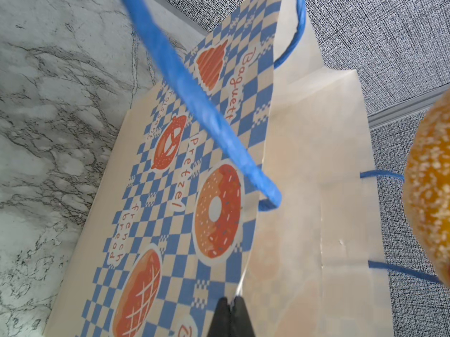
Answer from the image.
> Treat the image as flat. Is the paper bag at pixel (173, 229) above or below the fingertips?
above
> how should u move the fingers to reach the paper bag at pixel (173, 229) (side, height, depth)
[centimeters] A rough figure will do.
left: 3 centimetres, then up: 1 centimetre, then forward: 4 centimetres
